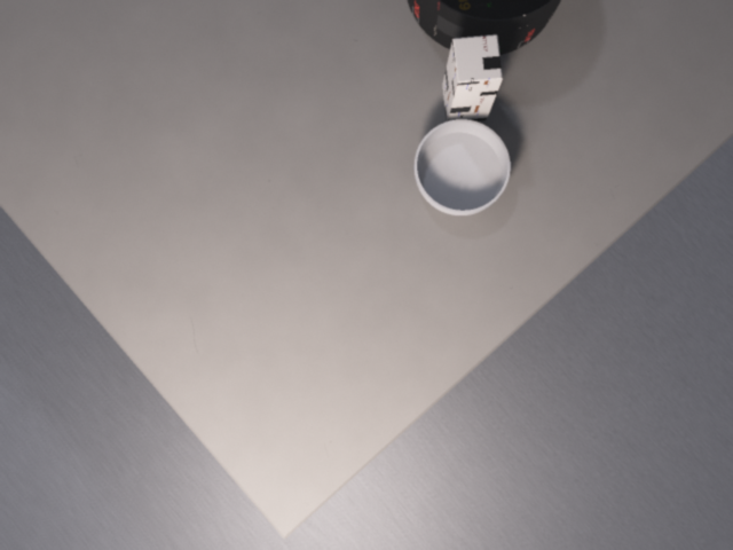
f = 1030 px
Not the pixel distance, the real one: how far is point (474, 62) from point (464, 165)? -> 12 centimetres
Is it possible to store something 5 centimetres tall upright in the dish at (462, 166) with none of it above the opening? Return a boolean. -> false
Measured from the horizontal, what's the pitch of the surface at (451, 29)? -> 89 degrees
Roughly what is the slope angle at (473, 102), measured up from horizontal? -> 90 degrees
